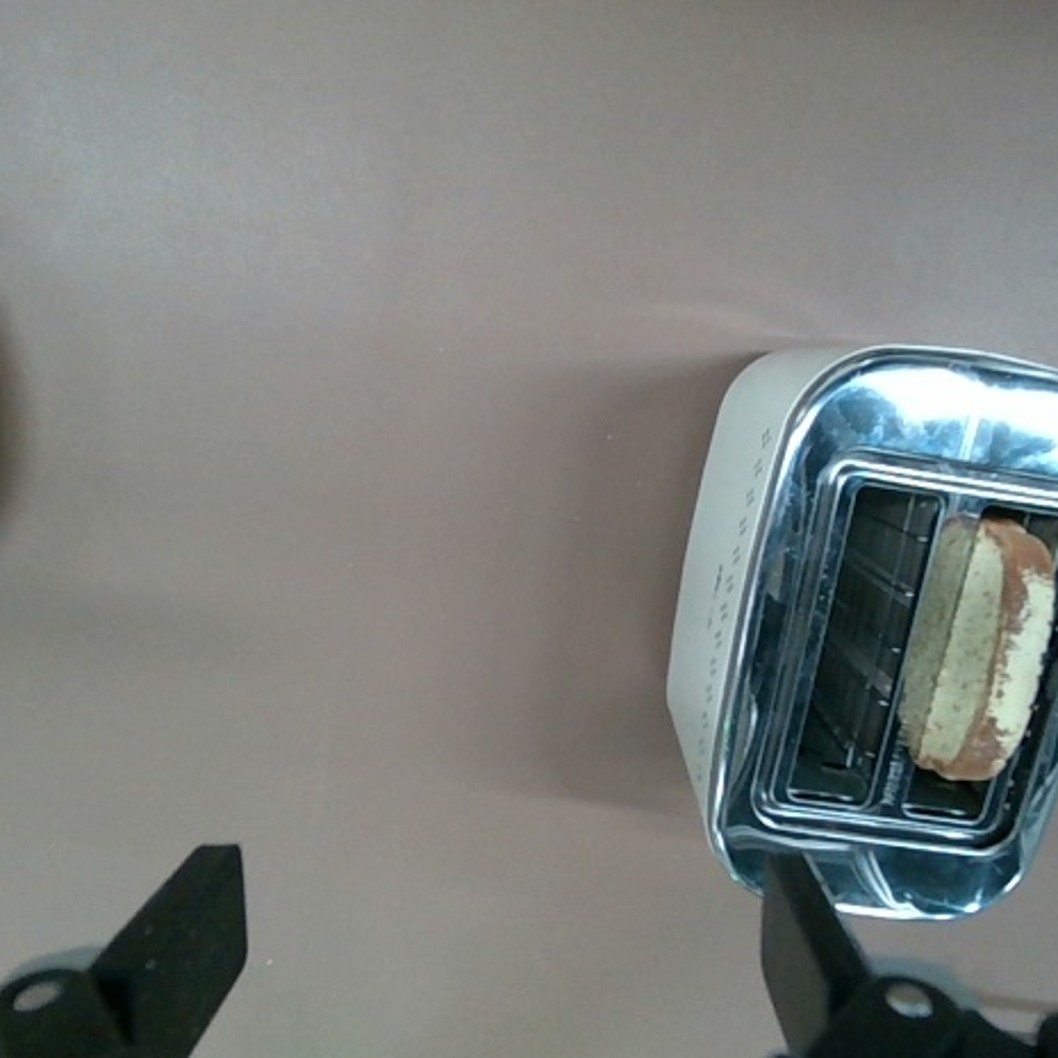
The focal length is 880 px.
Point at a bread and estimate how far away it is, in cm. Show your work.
Location: (986, 601)
Opposite edges: (946, 777), (1008, 519)
Apparent span = sqrt((1008 - 946)^2 + (777 - 519)^2) = 265 px
Actual span: about 10.9 cm
Distance from the camera = focal length * actual span / apparent span = 880 * 10.9 / 265 = 36.2 cm
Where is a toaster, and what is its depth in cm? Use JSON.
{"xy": [845, 460], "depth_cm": 34.6}
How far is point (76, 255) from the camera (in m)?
0.49
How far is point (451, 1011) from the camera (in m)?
0.60
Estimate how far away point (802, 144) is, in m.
0.49
